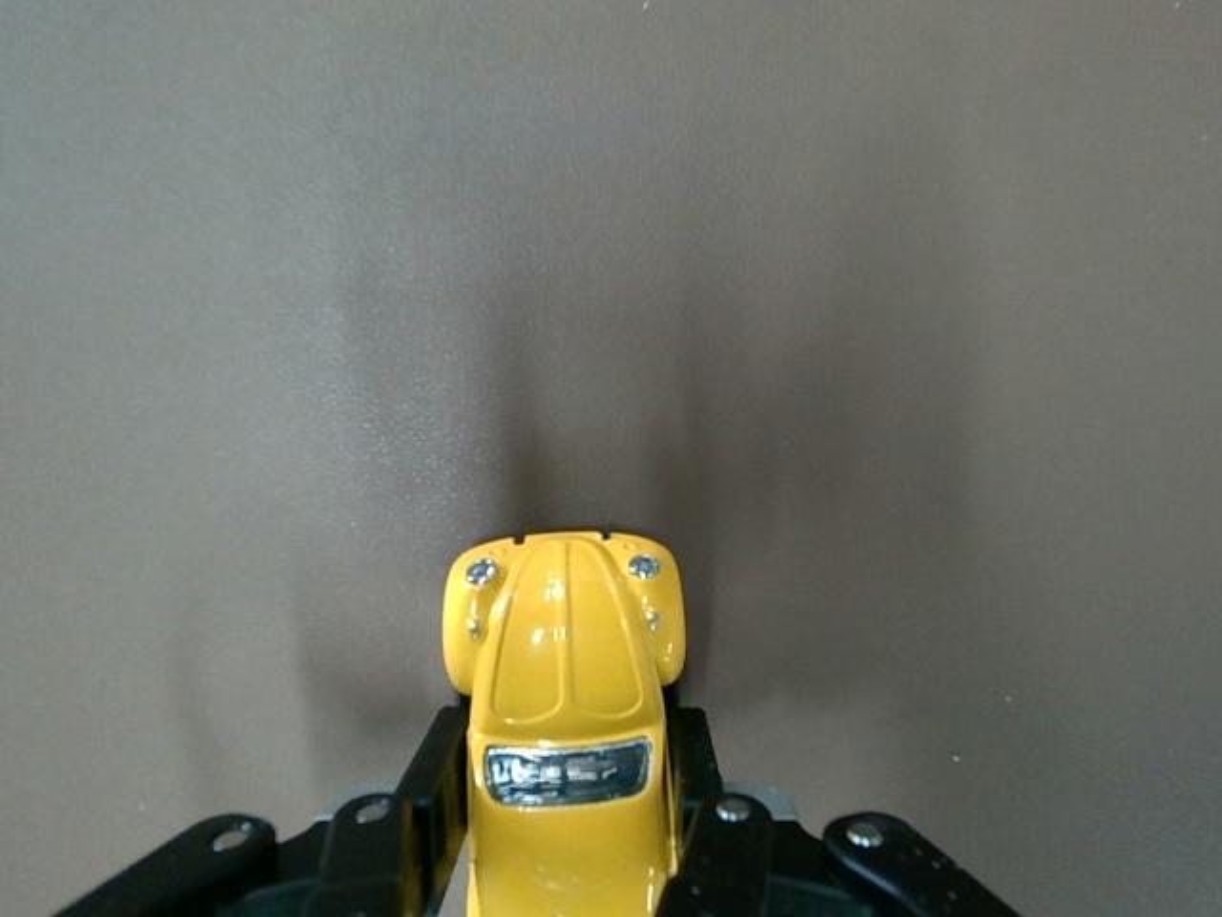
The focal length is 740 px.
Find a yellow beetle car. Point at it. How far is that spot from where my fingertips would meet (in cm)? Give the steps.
Where the fingertips would meet: at (570, 746), depth ≈ 16.4 cm
Yellow beetle car: at (562, 621), depth ≈ 13.6 cm
Ahead = object depth - fingertip depth = 13.6 - 16.4 = -2.8 cm
Right of the fingertips ≈ 0.0 cm
Down from the fingertips ≈ -3.4 cm
Distance = sqrt(ahead^2 + right^2 + down^2) = sqrt((-2.8)^2 + 0.0^2 + (-3.4)^2) = 4.4 cm
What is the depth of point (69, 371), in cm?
14.7
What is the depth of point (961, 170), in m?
0.157
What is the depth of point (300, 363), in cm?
15.1
